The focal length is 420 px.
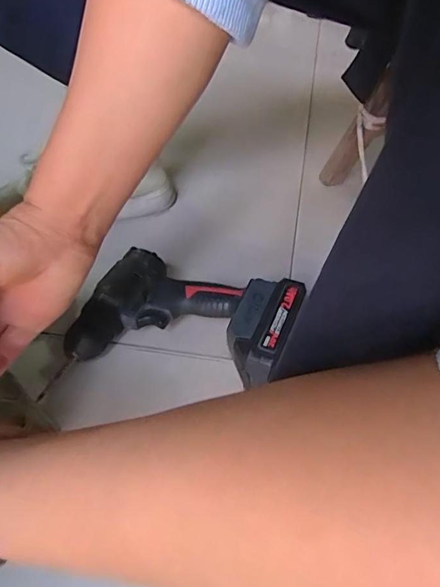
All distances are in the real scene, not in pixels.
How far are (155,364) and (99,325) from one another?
7.4cm

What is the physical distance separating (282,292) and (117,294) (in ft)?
0.579

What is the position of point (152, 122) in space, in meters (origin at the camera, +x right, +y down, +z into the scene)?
(-0.044, -0.115, 0.294)

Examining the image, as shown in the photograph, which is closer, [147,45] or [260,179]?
[147,45]

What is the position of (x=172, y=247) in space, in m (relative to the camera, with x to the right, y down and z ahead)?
(-0.062, -0.064, 0.601)

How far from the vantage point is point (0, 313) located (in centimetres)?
34.3

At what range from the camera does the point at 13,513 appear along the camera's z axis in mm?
157

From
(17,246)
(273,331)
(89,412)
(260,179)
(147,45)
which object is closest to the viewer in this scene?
(147,45)

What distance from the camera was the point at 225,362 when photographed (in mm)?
472

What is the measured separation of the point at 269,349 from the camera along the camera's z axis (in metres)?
0.384

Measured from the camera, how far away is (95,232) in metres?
0.329

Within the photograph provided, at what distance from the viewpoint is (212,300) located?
46.4cm

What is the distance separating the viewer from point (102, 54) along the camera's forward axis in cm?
28.0

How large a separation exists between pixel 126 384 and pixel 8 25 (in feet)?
1.195

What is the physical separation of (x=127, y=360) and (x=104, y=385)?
34 millimetres

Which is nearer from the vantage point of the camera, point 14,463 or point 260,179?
point 14,463

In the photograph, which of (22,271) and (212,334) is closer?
(22,271)

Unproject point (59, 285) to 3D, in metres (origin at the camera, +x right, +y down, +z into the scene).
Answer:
(-0.114, -0.007, 0.328)

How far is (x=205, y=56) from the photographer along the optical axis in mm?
287

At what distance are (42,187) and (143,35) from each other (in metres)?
0.118

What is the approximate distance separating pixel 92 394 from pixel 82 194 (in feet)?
0.778

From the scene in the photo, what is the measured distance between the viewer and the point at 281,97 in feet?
2.808

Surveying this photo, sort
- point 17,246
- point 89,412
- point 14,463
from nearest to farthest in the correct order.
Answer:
point 14,463 → point 17,246 → point 89,412
